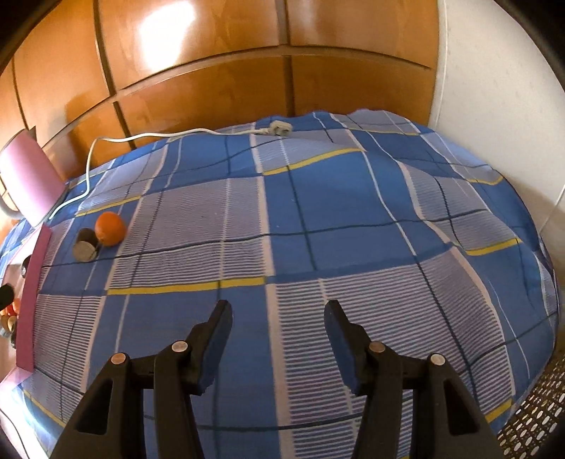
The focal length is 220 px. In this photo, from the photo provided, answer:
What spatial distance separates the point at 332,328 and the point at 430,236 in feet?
0.516

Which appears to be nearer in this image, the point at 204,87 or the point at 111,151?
the point at 204,87

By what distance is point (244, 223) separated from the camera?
0.699 feet

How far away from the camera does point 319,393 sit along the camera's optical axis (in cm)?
10.8

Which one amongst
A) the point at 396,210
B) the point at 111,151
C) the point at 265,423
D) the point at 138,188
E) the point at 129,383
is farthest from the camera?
the point at 111,151

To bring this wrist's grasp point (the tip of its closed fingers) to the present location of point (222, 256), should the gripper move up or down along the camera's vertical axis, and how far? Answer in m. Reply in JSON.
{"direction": "up", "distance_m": 0.027}

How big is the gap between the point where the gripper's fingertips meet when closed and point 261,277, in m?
0.045

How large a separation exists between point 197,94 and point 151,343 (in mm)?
452

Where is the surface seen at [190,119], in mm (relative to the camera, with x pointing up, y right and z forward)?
(277, -190, 390)

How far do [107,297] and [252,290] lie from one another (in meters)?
0.152

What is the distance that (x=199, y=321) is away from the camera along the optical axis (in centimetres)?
14.8

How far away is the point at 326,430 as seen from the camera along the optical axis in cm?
8.9

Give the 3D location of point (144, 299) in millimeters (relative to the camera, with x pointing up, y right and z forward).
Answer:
(-47, -117, 163)

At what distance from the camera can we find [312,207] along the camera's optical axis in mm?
221

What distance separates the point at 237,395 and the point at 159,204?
0.781 ft

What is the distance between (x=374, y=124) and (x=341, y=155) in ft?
0.770

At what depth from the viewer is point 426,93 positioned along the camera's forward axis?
1.165 feet

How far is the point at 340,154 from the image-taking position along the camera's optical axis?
23.7 cm

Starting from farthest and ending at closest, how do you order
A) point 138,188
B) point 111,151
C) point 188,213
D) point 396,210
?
1. point 111,151
2. point 138,188
3. point 188,213
4. point 396,210

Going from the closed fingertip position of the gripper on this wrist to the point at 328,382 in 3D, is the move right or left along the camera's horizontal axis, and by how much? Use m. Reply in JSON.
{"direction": "right", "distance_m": 0.030}

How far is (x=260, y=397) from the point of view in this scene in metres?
0.109

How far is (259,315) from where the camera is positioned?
149 millimetres

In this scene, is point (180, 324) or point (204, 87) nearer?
point (180, 324)

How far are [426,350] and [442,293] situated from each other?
5.3cm

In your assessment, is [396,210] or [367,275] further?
[396,210]

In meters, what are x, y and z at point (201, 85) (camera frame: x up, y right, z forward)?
(0.331, -0.155, 0.337)

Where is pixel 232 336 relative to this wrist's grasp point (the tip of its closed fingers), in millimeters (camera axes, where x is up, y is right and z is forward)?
(-26, -32, 11)
